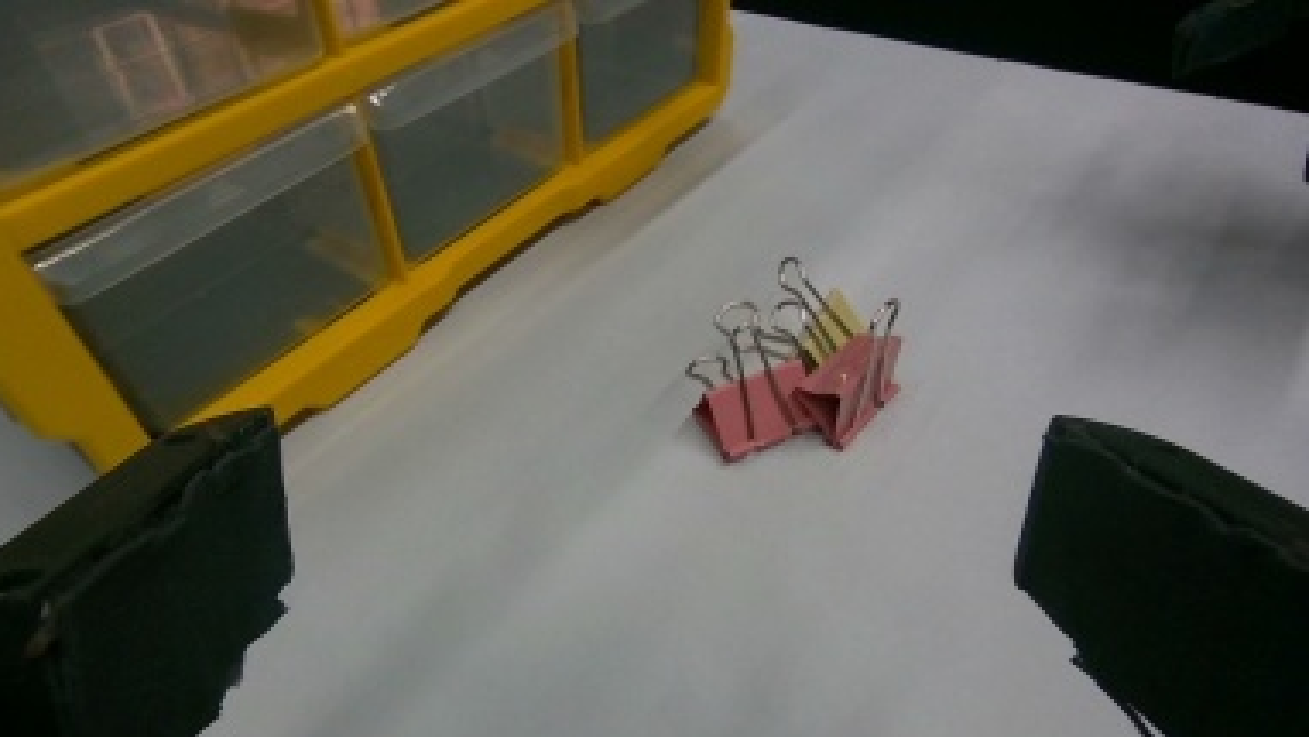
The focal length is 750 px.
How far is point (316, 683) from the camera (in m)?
0.224
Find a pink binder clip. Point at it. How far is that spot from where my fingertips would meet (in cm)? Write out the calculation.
Where the fingertips would meet: at (646, 461), depth ≈ 11.4 cm
Pink binder clip: at (841, 395), depth ≈ 26.5 cm
Forward = object depth - fingertip depth = 26.5 - 11.4 = 15.1 cm
Right of the fingertips ≈ 8.2 cm
Down from the fingertips ≈ -1.3 cm
Total distance = sqrt(forward^2 + right^2 + down^2) = sqrt(15.1^2 + 8.2^2 + (-1.3)^2) = 17.2 cm
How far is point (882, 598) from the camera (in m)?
0.236
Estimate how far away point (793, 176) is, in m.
0.412
